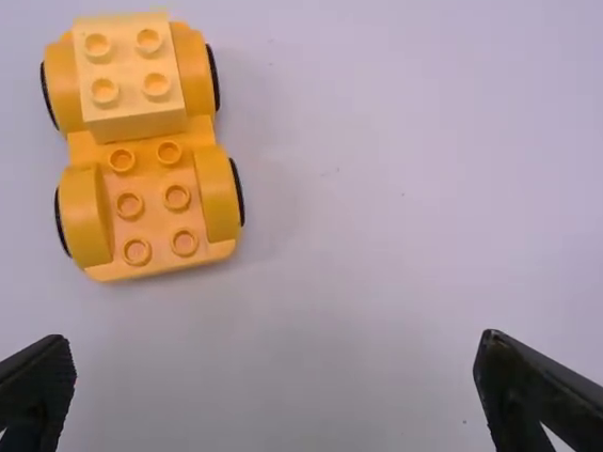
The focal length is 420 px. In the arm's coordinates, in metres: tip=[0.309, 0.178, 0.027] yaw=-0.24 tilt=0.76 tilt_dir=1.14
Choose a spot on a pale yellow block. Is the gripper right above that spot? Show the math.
Pale yellow block: at (127, 74)
Going straight down, the gripper lands at: (243, 344)
Offset right in the image ≈ -0.043 m
Offset up in the image ≈ 0.085 m
Image right, in the arm's axes = (cos(yaw), sin(yaw)) = (cos(-0.24), sin(-0.24)) = (0.971, -0.238)
Image up, in the arm's axes = (-sin(yaw), cos(yaw)) = (0.238, 0.971)
Move = offset right · image right + offset up · image up = -0.043 · (0.971, -0.238) + 0.085 · (0.238, 0.971) = (-0.022, 0.093) m
Goal = tip + move = (0.309, 0.178) + (-0.022, 0.093) = (0.287, 0.271) m
Length of the move = √((-0.022)² + 0.093²) = 0.096 m
Lined up (within 0.02 m)? 0.096 ≥ 0.02, so no
